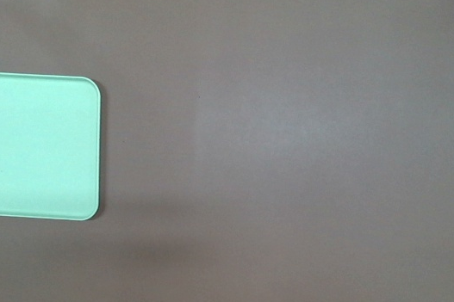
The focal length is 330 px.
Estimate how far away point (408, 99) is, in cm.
60.2
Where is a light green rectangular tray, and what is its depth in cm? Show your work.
Location: (21, 134)
Edges: (15, 216), (22, 74)
Size in the image = sqrt((22 - 15)**2 + (216 - 74)**2) = 142 px
Actual size ~ 26.8 cm
Distance = focal length * actual size / size in the image = 330 * 26.8 / 142 = 62.3 cm
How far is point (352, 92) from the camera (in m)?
0.60
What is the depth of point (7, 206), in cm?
63.5
